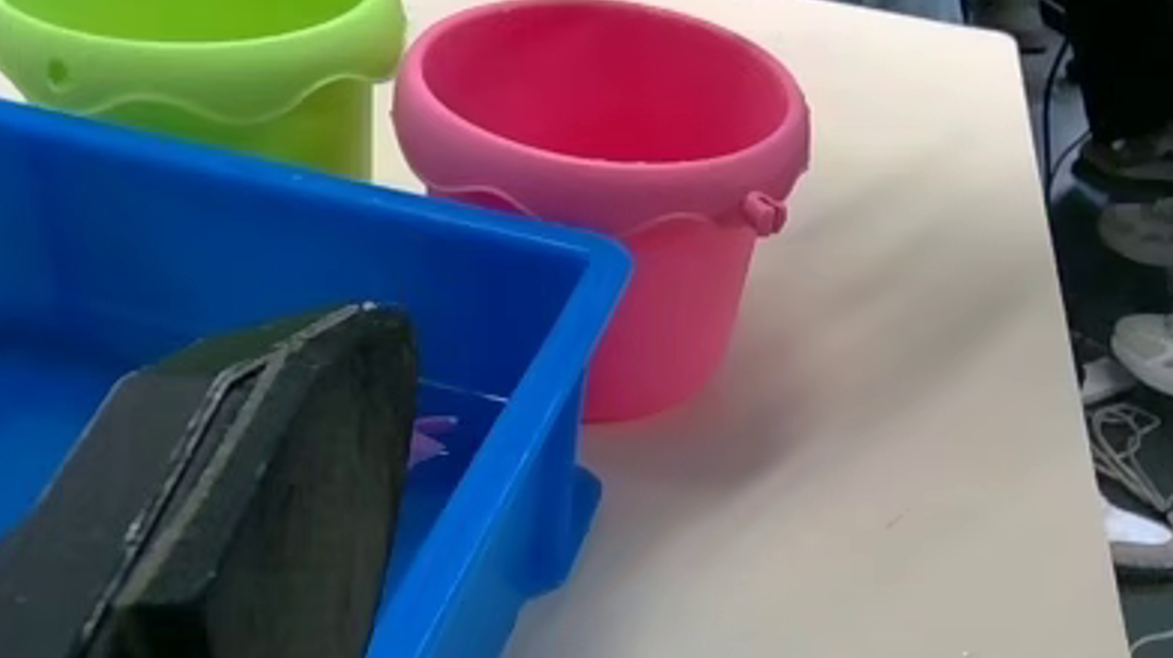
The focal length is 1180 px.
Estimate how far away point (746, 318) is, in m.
0.39
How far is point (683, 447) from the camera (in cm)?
33.3
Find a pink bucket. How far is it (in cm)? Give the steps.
Location: (629, 121)
Edge pixels: (516, 1), (735, 312)
Size in pixels = √((735 − 516)² + (312 − 1)²) = 380 px
Actual size ≈ 11.2 cm
Depth = focal length × actual size ÷ size in pixels = 1180 × 11.2 ÷ 380 = 34.8 cm
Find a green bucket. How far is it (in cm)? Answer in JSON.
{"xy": [270, 55], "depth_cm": 30.0}
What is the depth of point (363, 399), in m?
0.08
